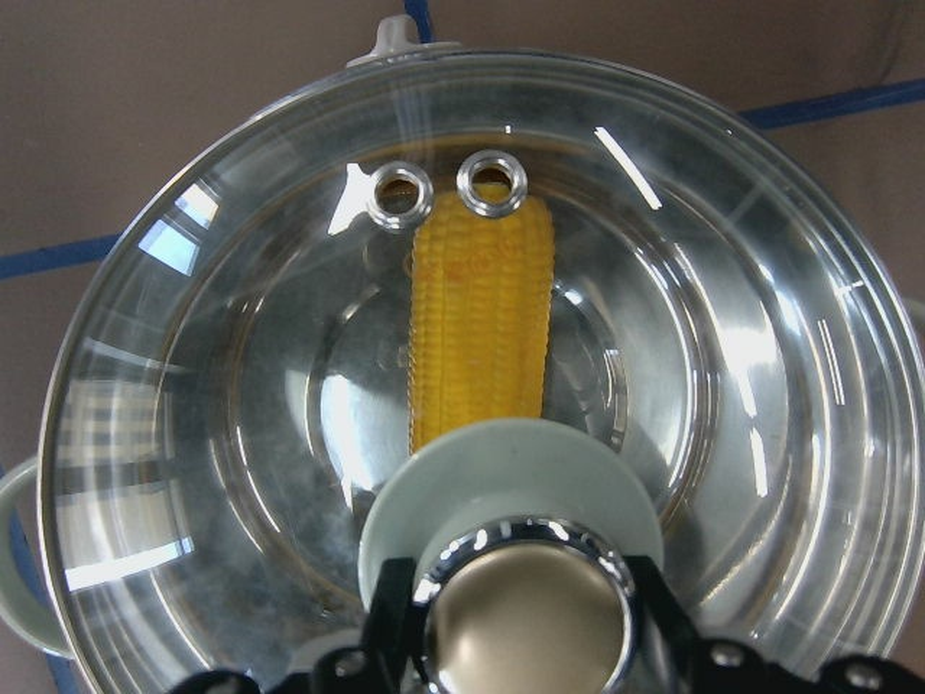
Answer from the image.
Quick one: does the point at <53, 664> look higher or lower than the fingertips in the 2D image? lower
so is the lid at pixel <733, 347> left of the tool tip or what no
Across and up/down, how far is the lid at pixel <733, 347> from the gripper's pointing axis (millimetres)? 81 mm right, then 52 mm up
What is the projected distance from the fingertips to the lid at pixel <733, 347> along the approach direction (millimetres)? 77 mm
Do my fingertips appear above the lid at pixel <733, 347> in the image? no
